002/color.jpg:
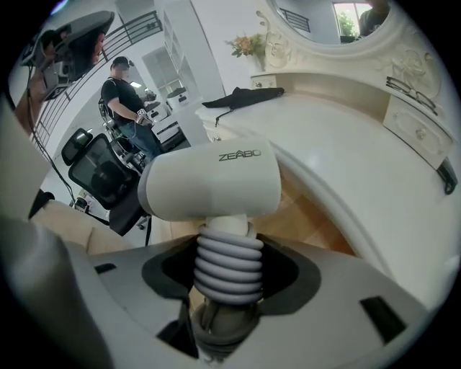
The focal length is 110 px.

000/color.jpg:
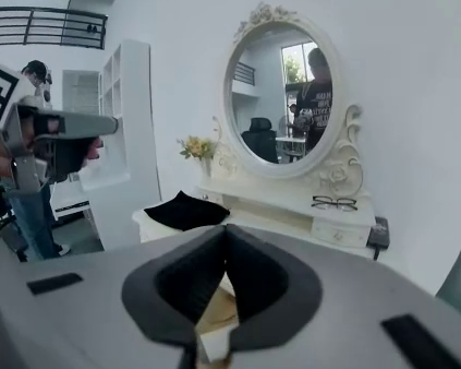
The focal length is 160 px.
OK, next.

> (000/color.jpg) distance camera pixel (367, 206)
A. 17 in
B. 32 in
A
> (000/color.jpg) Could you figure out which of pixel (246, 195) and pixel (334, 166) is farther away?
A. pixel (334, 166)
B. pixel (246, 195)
B
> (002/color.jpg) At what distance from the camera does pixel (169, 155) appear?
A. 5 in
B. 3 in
B
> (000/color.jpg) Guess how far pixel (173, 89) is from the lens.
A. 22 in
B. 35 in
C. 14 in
B
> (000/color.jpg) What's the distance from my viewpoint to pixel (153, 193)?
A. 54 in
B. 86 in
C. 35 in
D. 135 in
A
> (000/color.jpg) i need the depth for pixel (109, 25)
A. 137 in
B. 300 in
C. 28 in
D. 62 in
D
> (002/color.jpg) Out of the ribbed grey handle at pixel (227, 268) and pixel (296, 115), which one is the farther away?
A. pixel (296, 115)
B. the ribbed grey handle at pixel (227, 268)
A
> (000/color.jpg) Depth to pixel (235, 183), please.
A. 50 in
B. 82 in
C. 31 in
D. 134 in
C
